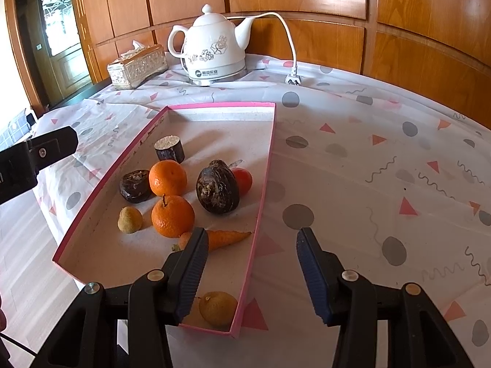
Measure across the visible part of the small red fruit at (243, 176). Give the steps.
Physical span ≈ 2.5 cm
Endpoints: (240, 167), (248, 192)
Apparent span = √((248 - 240)² + (192 - 167)²) = 26 px
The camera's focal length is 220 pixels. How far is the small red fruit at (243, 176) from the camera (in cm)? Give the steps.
Depth = focal length × physical span / apparent span = 220 × 2.5 / 26 = 21.2 cm
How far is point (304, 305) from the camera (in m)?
0.14
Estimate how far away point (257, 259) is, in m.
0.18
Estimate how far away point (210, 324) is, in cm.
13.4
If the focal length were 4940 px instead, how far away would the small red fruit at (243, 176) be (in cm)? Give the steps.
Depth = focal length × physical span / apparent span = 4940 × 2.5 / 26 = 475.0 cm
